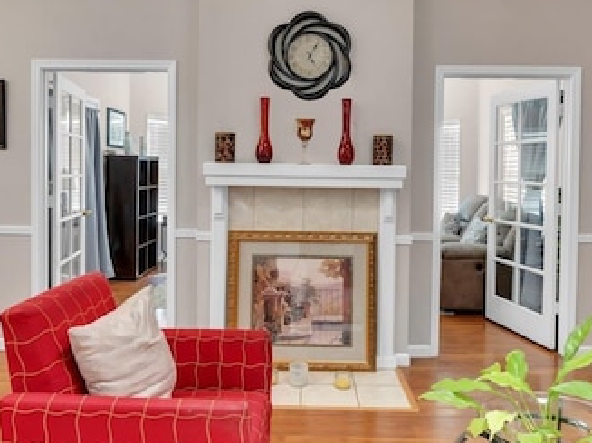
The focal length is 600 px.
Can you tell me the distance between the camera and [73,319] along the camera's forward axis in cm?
197

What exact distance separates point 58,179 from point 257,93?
1617 mm

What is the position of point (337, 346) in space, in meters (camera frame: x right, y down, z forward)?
(0.26, 0.78, 3.84)

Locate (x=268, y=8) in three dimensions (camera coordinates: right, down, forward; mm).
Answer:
(-173, -1356, 3755)

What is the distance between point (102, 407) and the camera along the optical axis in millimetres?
1665

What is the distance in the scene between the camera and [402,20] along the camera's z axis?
374 centimetres

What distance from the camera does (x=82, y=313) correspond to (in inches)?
80.2

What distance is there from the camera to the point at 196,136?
13.3 ft

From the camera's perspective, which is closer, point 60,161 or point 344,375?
point 344,375

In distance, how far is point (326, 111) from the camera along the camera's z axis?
3.79 metres

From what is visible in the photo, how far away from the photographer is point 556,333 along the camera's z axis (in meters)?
4.28

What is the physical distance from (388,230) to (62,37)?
100 inches

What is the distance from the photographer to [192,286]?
4.14 metres

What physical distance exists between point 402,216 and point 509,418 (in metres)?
2.76

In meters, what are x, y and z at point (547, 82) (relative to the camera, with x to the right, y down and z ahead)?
(1.77, -0.98, 4.18)

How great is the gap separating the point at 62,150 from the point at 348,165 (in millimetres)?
2186

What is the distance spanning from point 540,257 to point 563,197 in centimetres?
54

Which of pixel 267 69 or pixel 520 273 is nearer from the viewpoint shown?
pixel 267 69

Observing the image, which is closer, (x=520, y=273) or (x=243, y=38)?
(x=243, y=38)

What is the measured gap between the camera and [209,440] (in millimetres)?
1654

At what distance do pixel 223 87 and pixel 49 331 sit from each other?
2317 millimetres
